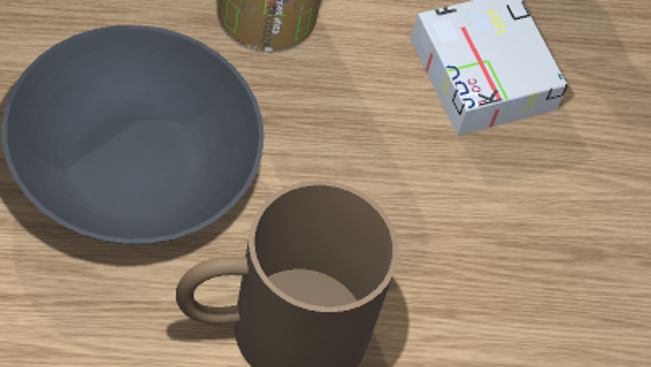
> Could you check if the box at [488, 62] is closer to the camera than 0.5 meters?
no
> Let me know whether the spot at pixel [7, 126] is farther from the camera than 0.43 meters.
yes
> Tell me the distance from the camera to the bowl at [133, 134]. Report lengths in metres.
0.93 meters
> Could you tell me how far apart the bowl at [133, 134] and the spot at pixel [390, 235] really are? Report lengths in metres.
0.21 meters
> checking depth order, the spot at pixel [181, 130] or the spot at pixel [390, 235] nearer the camera?
the spot at pixel [390, 235]
> I need to know: is the spot at pixel [233, 189] over 2 meters from the camera?
no
> Range to the spot at pixel [406, 219]? Report lengths in metres.
0.93 meters
